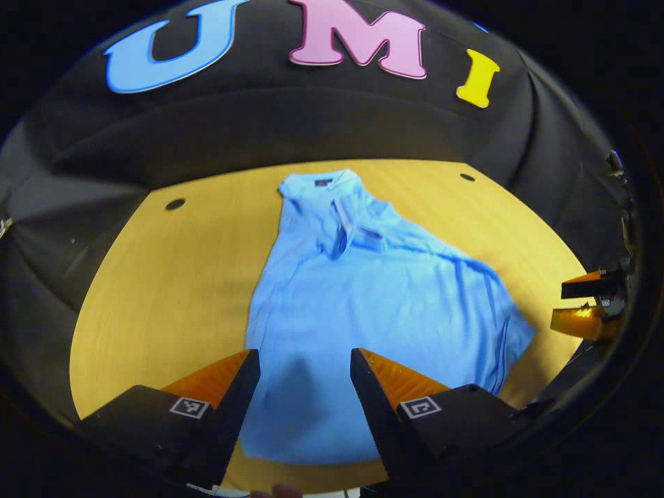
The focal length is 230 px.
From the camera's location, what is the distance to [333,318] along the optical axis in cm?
23.1

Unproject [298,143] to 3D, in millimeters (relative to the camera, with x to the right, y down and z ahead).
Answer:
(-77, -305, 499)

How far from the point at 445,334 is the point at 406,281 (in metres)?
0.093

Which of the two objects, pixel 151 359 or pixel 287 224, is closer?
pixel 151 359

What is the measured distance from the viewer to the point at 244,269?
0.281 meters

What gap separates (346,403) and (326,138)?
1.933 feet

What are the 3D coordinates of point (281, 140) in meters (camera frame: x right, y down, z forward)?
(-0.117, -0.305, 0.477)

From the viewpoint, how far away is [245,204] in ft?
1.331

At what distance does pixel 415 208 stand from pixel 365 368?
378mm

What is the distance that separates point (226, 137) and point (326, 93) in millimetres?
262

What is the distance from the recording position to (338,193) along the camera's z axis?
42.8 centimetres

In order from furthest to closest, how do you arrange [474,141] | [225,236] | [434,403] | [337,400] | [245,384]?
[474,141]
[225,236]
[337,400]
[245,384]
[434,403]

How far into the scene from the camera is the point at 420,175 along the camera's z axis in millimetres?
548

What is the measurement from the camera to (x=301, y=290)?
256 millimetres

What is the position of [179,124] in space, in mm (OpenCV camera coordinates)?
(-318, -318, 323)

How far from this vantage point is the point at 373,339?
0.213 meters

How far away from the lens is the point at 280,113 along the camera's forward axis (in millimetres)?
406

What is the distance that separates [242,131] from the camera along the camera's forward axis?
0.413 m

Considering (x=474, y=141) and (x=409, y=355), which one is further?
(x=474, y=141)

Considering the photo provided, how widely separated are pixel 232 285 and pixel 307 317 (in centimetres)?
11.0

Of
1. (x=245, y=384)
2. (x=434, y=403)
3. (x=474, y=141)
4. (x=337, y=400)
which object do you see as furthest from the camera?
(x=474, y=141)

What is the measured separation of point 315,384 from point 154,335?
20.3cm

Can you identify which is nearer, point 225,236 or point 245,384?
point 245,384
